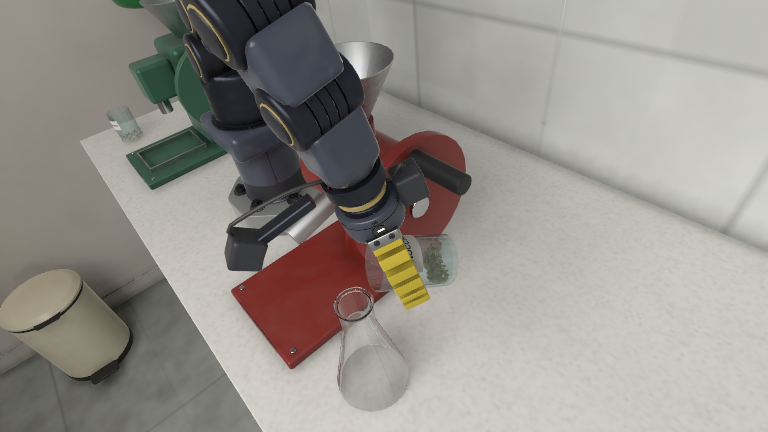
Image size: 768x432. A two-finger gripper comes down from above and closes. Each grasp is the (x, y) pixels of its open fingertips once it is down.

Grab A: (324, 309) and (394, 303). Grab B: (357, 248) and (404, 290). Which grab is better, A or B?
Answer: A

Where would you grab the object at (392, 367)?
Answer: [[331, 341], [391, 323]]

